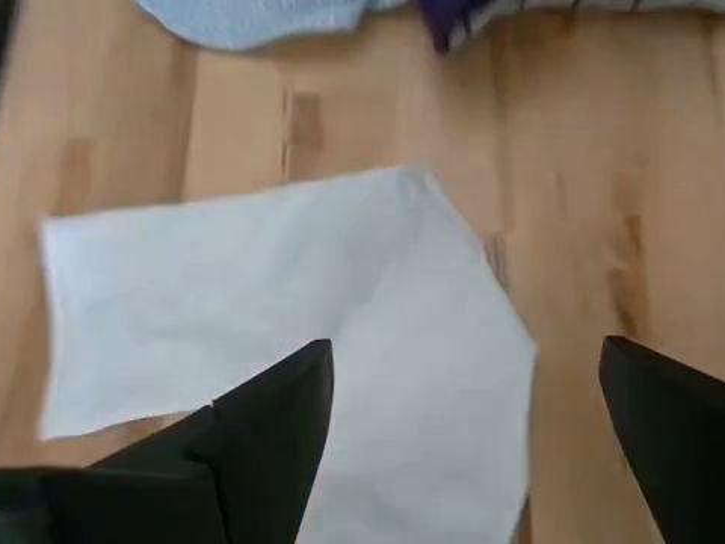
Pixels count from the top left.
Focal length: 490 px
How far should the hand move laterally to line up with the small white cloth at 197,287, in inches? 3.9 inches to the left.
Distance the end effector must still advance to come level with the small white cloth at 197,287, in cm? 7.7 centimetres.
